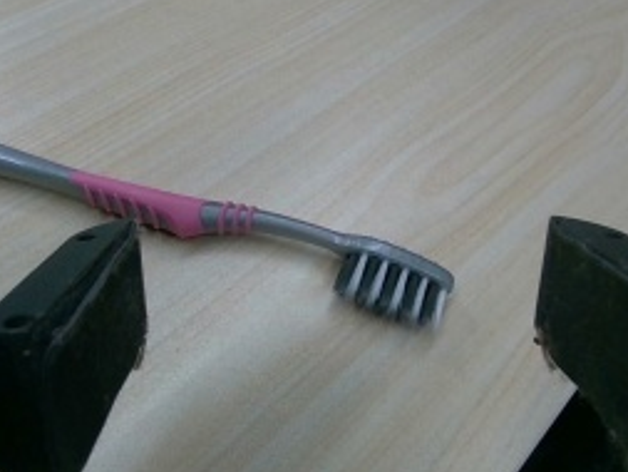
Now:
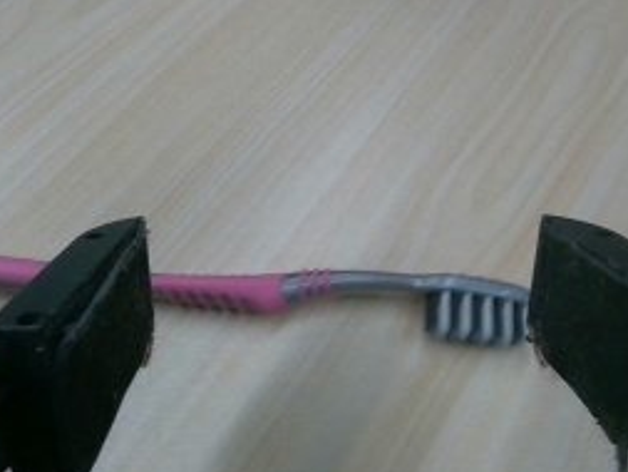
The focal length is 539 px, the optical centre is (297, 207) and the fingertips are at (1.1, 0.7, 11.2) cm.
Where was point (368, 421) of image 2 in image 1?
[252, 365]
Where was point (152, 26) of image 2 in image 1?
out of view
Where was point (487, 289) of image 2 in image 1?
[407, 261]
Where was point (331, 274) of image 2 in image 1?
[254, 212]
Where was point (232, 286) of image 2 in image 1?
[152, 200]
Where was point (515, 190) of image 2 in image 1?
[465, 183]
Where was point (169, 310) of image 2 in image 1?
[89, 215]
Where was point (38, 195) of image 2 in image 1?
out of view
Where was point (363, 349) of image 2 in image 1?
[269, 294]
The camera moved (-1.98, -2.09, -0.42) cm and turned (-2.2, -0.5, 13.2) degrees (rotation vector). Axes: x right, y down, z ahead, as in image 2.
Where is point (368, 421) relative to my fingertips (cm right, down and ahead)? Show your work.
Match in image 1: (252, 365)
Lens distortion: small
Without the rotation = (252, 365) rotated by (2.2, 0.5, -13.2) degrees = (292, 348)
Shift in x = 292 - 368 = -76 px
Pixels from centre = 292 - 297 = -5 px
Depth = (focal length * move right - pixels from centre * move ahead) / shift = (539 * (-1.98) - (-5) * (-0.42)) / (-76) = (-1067.22 - 2.1) / (-76) = -1069.32 / (-76) = 14.1 cm
Right of the camera = (x - centre x) * depth / focal length = (368 - 297) * 14.1 / 539 = 1.9 cm
Down from the camera = (y - centre y) * depth / focal length = (421 - 207) * 14.1 / 539 = 5.6 cm
Offset = (right, down, depth) - fingertips = (1.9, 5.6, 14.1) - (1.1, 0.7, 11.2) = (0.8, 4.9, 2.9) cm
Between the fingers? no
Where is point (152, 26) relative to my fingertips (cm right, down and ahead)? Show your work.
Match in image 1: out of view, so can't triangulate
Depth: about 22.1 cm
Right of the camera = (x - centre x) * depth / focal length = (152 - 297) * 22.1 / 539 = -5.9 cm
Down from the camera = (y - centre y) * depth / focal length = (26 - 207) * 22.1 / 539 = -7.4 cm
Offset = (right, down, depth) - fingertips = (-5.9, -7.4, 22.1) - (1.1, 0.7, 11.2) = (-7.0, -8.1, 10.9) cm
Between the fingers? no
